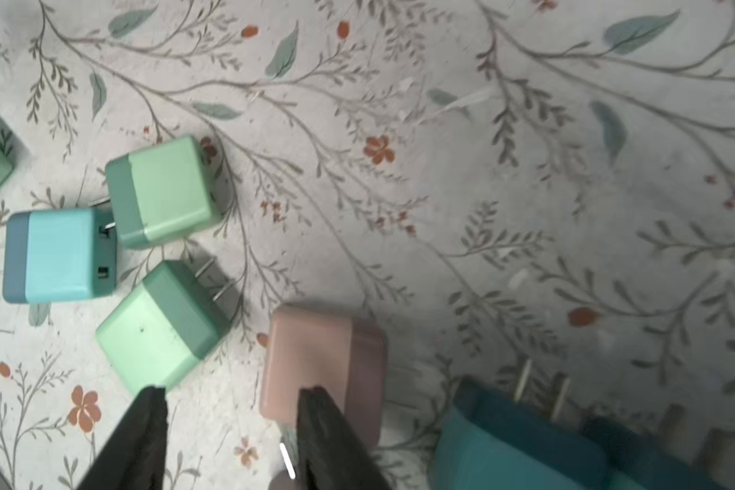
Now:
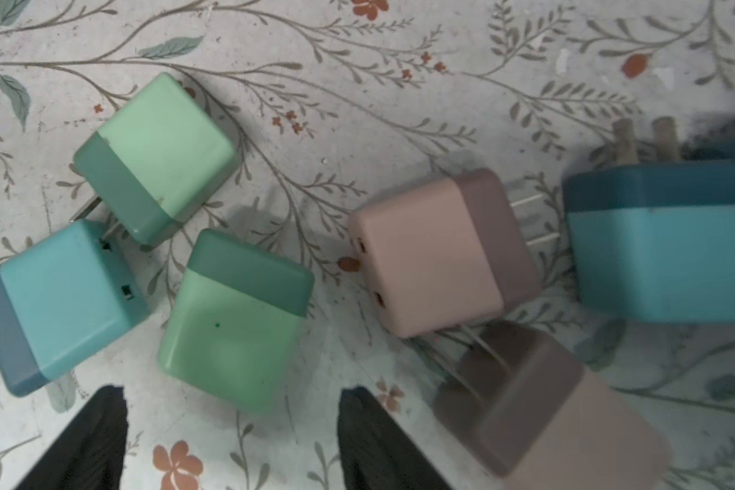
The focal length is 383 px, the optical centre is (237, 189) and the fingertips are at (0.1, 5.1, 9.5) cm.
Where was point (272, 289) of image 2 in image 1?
[186, 329]
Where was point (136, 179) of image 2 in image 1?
[137, 202]
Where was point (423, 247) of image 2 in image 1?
[305, 362]
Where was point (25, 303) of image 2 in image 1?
[35, 245]
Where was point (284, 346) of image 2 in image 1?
[176, 372]
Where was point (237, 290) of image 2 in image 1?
[164, 316]
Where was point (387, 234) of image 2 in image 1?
[284, 337]
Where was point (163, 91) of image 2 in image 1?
[182, 149]
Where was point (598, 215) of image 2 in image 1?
[461, 418]
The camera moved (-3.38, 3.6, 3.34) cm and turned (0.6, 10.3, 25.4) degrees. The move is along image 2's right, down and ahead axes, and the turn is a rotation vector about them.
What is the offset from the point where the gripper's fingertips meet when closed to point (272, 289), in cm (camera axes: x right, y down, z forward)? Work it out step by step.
Match in image 1: (186, 329)
Lens distortion: small
Without the rotation = (186, 329) rotated by (-0.6, -10.3, -25.4) degrees = (185, 361)
Parallax in x = 185 - 272 = -87 px
Pixels from centre = 185 - 237 = -52 px
Depth = (focal length × move right - pixels from centre × move ahead) / parallax = (383 × (-3.38) - (-52) × 3.34) / (-87) = (-1294.54 - (-173.68)) / (-87) = -1120.86 / (-87) = 12.9 cm
Right of the camera ≈ 1.2 cm
Down from the camera ≈ 3.1 cm
Offset = (right, down, depth) - fingertips = (1.2, 3.1, 12.9) - (0.1, 5.1, 9.5) = (1.1, -2.0, 3.4) cm
Between the fingers? no
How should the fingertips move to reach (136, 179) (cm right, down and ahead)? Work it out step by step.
Match in image 1: (137, 202)
Lens distortion: small
Without the rotation = (137, 202) rotated by (-0.6, -10.3, -25.4) degrees = (79, 267)
Parallax in y = 267 - 179 = 88 px
Pixels from centre = 267 - 189 = 78 px
Depth = (focal length × move down - pixels from centre × move ahead) / parallax = (383 × 3.6 - 78 × 3.34) / 88 = (1378.8 - 260.52) / 88 = 1118.28 / 88 = 12.7 cm
Right of the camera = (x - centre x) × depth / focal length = (136 - 237) × 12.7 / 383 = -3.3 cm
Down from the camera = (y - centre y) × depth / focal length = (179 - 189) × 12.7 / 383 = -0.3 cm
Offset = (right, down, depth) - fingertips = (-3.3, -0.3, 12.7) - (0.1, 5.1, 9.5) = (-3.4, -5.4, 3.2) cm
Between the fingers? no
